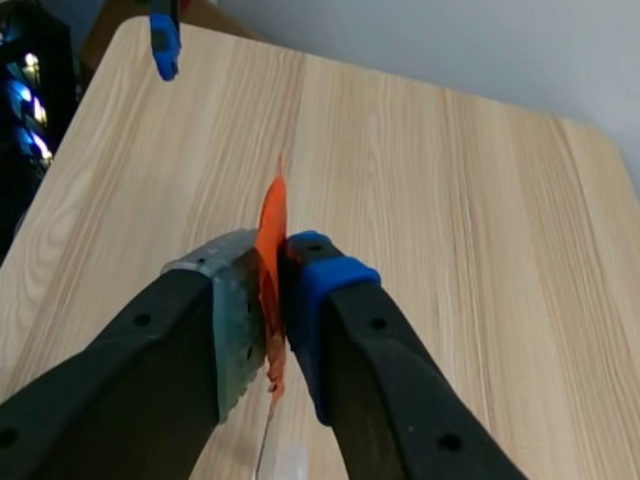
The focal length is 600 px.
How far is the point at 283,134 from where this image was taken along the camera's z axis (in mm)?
595

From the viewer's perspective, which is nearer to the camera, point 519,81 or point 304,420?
point 304,420

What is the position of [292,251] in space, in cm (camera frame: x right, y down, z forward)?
(-0.5, 0.2, 11.9)

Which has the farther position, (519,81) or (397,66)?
(397,66)

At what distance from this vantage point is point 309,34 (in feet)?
3.08

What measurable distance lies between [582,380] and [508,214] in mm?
180

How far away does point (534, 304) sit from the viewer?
535 millimetres

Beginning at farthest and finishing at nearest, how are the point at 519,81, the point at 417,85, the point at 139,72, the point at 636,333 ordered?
the point at 519,81, the point at 417,85, the point at 139,72, the point at 636,333

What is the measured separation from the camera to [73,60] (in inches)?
42.70

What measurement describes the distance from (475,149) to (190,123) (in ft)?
1.00

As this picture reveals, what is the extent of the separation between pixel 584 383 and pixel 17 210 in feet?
3.71

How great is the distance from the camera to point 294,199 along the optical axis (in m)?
0.55

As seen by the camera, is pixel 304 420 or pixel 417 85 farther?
pixel 417 85

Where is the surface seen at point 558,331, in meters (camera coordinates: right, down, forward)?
(0.213, 0.082, 0.523)

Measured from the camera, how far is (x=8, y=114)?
116.6cm

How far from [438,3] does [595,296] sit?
0.44 metres

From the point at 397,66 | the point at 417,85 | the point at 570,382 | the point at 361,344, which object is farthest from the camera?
the point at 397,66

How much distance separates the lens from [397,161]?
61.0 centimetres

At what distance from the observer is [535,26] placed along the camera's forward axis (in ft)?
2.35

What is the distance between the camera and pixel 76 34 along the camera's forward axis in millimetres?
1079

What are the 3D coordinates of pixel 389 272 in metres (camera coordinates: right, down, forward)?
(0.061, 0.029, 0.521)

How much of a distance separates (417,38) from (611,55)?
10.15 inches

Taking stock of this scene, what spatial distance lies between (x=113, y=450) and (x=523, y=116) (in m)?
0.71
